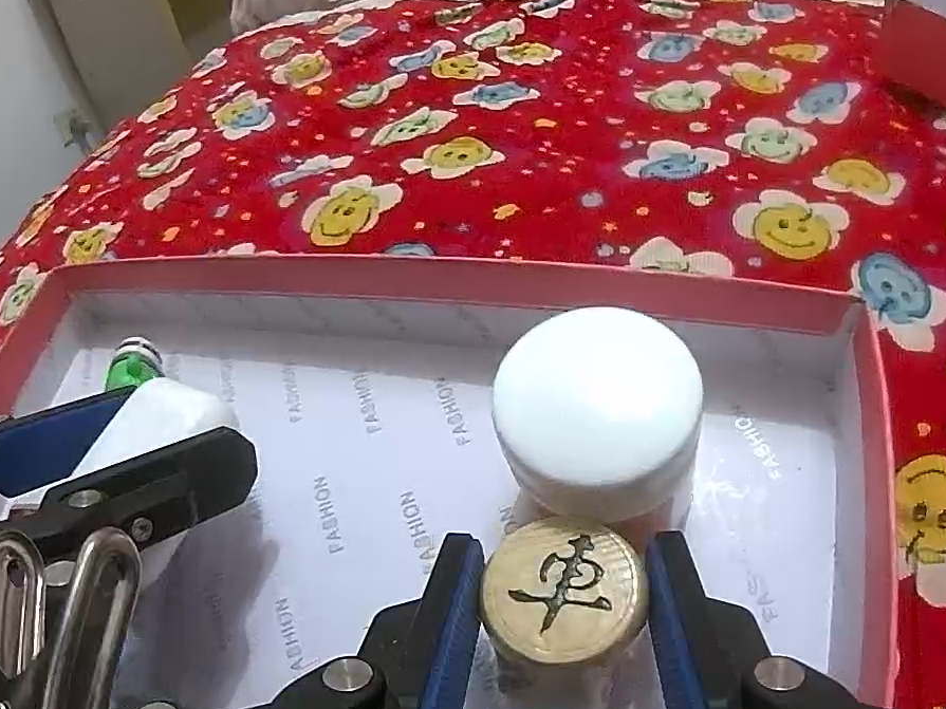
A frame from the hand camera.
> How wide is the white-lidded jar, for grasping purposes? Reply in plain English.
Looks like 3.8 cm.
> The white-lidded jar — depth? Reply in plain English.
The depth is 12.2 cm.
